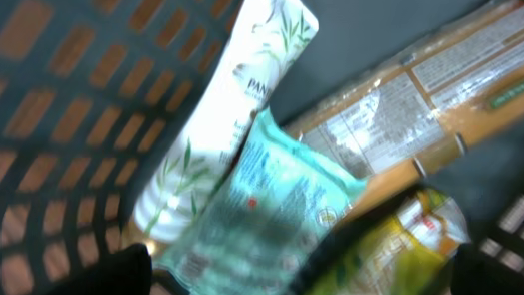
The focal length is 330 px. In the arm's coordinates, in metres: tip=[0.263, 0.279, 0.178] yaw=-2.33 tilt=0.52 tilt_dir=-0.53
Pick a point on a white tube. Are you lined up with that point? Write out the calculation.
White tube: pixel (276, 26)
Going straight down, the gripper lands at: (315, 210)
Error right in the image ~ -0.025 m
Error up in the image ~ 0.114 m
Image right, in the arm's axes = (cos(yaw), sin(yaw)) = (cos(-2.33), sin(-2.33)) = (-0.688, -0.725)
Image up, in the arm's axes = (-sin(yaw), cos(yaw)) = (0.725, -0.688)
Move = error right * image right + error up * image up = -0.025 * (-0.688, -0.725) + 0.114 * (0.725, -0.688) = (0.100, -0.060) m
New position = tip + move = (0.263, 0.279) + (0.100, -0.060) = (0.363, 0.219) m
Length of the move = sqrt(0.100**2 + (-0.060)**2) = 0.117 m
Lined up (within 0.02 m)? 0.117 >= 0.02, so no
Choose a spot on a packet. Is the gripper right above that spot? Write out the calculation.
Packet: pixel (287, 194)
Going straight down, the gripper lands at: (315, 210)
Error right in the image ~ -0.017 m
Error up in the image ~ 0.010 m
Image right, in the arm's axes = (cos(yaw), sin(yaw)) = (cos(-2.33), sin(-2.33)) = (-0.688, -0.725)
Image up, in the arm's axes = (-sin(yaw), cos(yaw)) = (0.725, -0.688)
Move = error right * image right + error up * image up = -0.017 * (-0.688, -0.725) + 0.010 * (0.725, -0.688) = (0.019, 0.005) m
New position = tip + move = (0.263, 0.279) + (0.019, 0.005) = (0.282, 0.284) m
Length of the move = sqrt(0.019**2 + 0.005**2) = 0.01965 m
Lined up (within 0.02 m)? 0.01965 < 0.02, so yes
